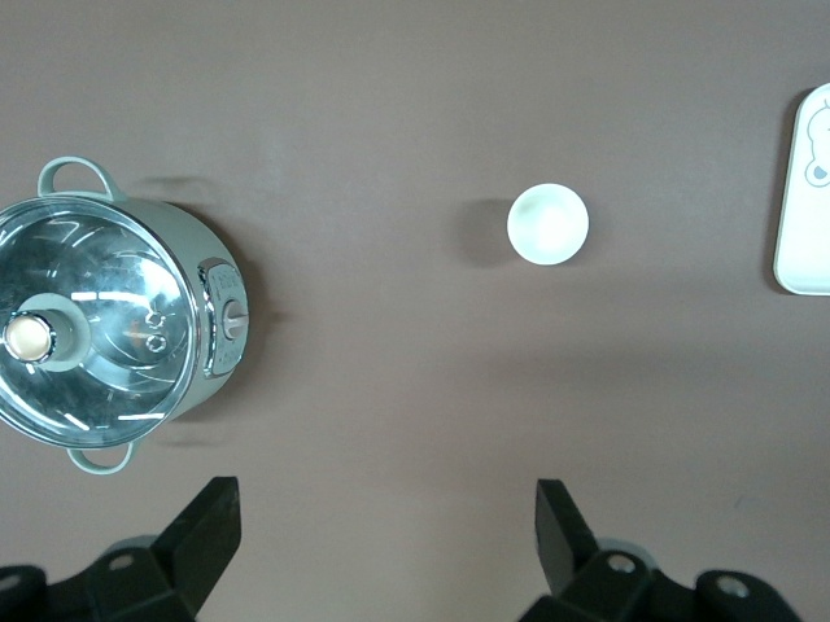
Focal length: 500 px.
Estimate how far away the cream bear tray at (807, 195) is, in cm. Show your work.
True size: about 20.3 cm
Edges: (801, 103), (801, 294)
Size in the image = 294 - 103 = 191 px
Depth = focal length * true size / size in the image = 500 * 20.3 / 191 = 53.1 cm
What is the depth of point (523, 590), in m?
0.63
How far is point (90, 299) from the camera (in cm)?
50.5
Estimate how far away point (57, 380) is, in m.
0.48
